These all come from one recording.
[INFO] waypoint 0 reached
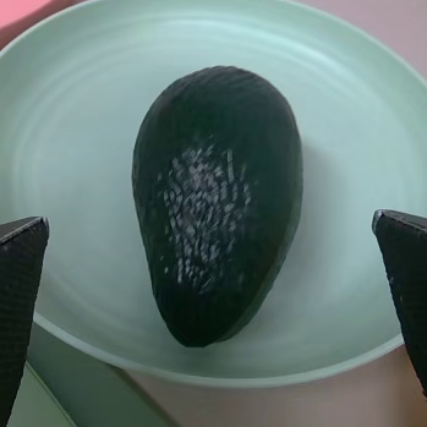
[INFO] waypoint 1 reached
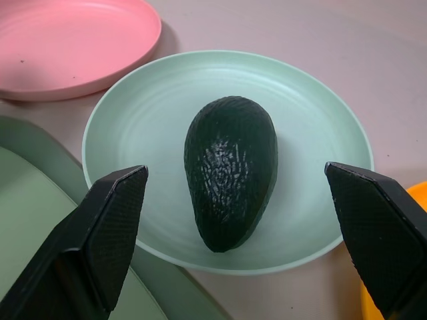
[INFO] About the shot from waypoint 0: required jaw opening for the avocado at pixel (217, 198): 2.0 inches
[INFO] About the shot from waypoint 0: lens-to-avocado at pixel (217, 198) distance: 5.5 inches
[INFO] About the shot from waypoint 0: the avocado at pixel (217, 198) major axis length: 3.4 inches
